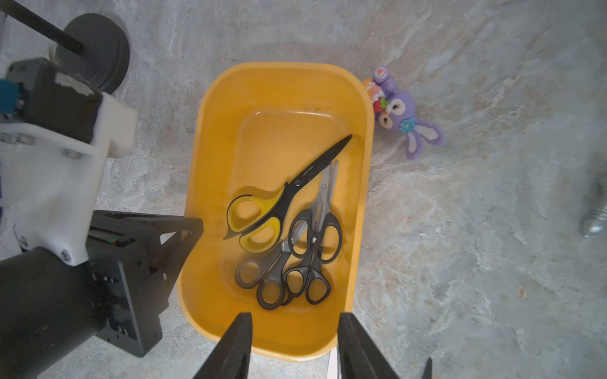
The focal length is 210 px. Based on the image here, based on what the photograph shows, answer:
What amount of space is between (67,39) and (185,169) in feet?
0.768

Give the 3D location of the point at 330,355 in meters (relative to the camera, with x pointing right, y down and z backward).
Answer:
(0.041, 0.167, -0.244)

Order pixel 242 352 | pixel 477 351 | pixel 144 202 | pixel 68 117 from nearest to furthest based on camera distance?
pixel 242 352 < pixel 68 117 < pixel 477 351 < pixel 144 202

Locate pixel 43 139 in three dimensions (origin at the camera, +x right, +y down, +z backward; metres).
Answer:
(-0.119, -0.027, -0.101)

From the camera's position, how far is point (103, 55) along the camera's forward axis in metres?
0.304

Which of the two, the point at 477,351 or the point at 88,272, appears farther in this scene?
the point at 477,351

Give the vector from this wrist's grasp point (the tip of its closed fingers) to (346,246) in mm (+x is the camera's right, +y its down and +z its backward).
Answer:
(55, -3, -134)

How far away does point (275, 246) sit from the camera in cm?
25.3

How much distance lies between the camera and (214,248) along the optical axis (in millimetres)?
249

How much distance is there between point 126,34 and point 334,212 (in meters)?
0.395

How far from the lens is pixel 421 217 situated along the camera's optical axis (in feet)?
0.766

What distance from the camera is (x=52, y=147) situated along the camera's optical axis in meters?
0.112

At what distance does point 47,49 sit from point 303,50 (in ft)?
1.409

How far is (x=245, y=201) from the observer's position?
0.858 feet

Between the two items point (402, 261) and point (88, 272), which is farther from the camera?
point (402, 261)

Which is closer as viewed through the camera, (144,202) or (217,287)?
(217,287)

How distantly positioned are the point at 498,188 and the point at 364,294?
0.571ft

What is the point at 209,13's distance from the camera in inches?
11.57

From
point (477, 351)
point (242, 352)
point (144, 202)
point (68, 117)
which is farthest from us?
point (144, 202)

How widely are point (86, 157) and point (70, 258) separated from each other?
0.169 feet

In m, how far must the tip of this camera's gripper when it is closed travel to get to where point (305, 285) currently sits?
0.154

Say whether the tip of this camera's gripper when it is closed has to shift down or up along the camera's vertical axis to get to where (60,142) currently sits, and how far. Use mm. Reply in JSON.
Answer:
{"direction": "up", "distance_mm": 77}

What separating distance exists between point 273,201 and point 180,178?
0.141 metres

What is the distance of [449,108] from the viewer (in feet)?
0.765

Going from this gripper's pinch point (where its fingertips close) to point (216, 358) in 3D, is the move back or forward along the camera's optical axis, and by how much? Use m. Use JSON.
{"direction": "back", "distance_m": 0.029}

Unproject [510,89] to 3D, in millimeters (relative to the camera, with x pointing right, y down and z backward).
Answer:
(227, -108, -224)

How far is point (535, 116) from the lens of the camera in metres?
0.218
